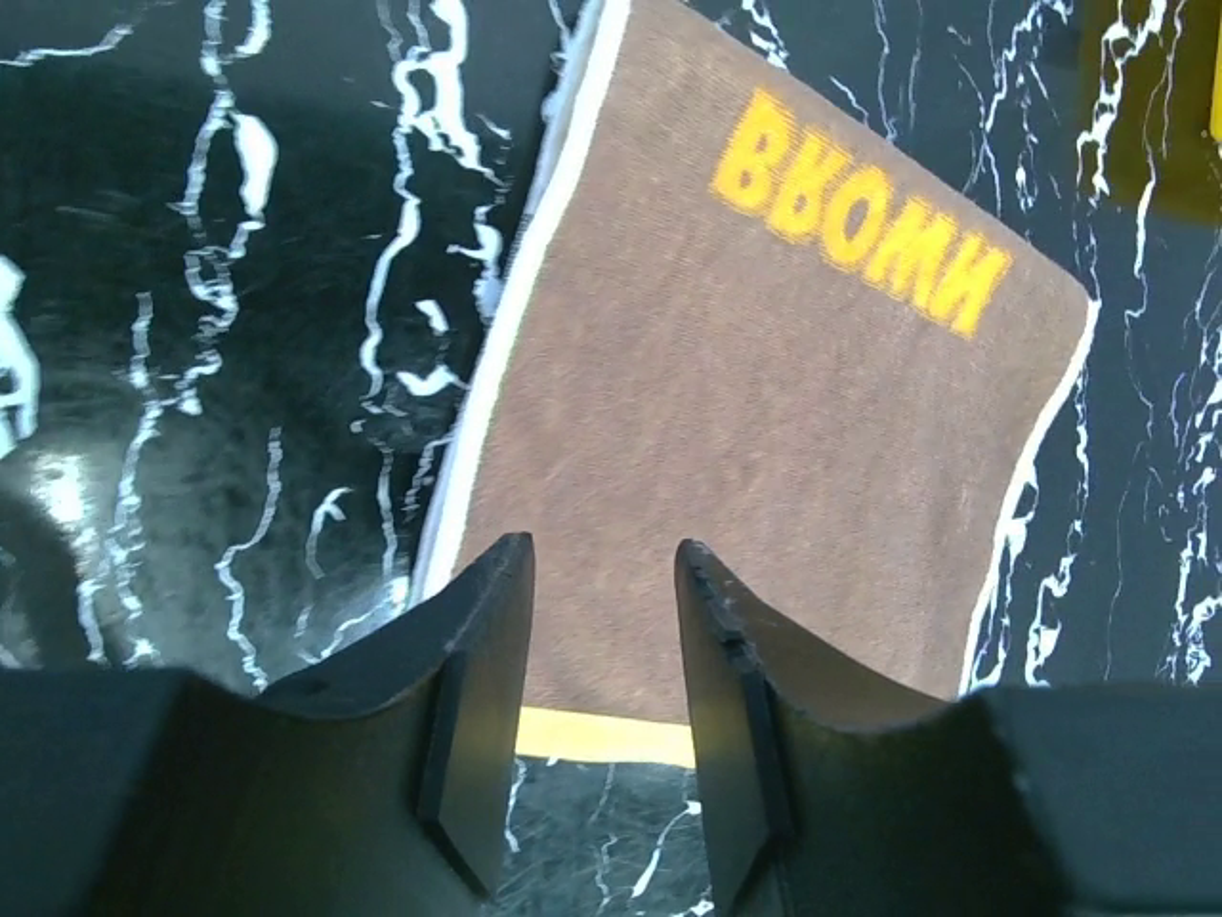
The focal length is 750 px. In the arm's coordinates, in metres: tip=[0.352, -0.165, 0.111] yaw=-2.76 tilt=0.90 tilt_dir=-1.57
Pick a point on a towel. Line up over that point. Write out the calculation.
Towel: at (770, 348)
Going straight down, the gripper lands at: (483, 513)
Offset right in the picture ≈ 0.105 m
Offset up in the picture ≈ 0.056 m
Picture right, in the arm's axes = (cos(yaw), sin(yaw)) = (cos(-2.76), sin(-2.76)) = (-0.928, -0.372)
Picture up, in the arm's axes = (-sin(yaw), cos(yaw)) = (0.372, -0.928)
Move = offset right × picture right + offset up × picture up = 0.105 × (-0.928, -0.372) + 0.056 × (0.372, -0.928) = (-0.077, -0.091) m
New position = tip + move = (0.352, -0.165) + (-0.077, -0.091) = (0.275, -0.256) m
Length of the move = √((-0.077)² + (-0.091)²) = 0.119 m
Lined up to begin with (within 0.02 m)? 0.119 ≥ 0.02, so no
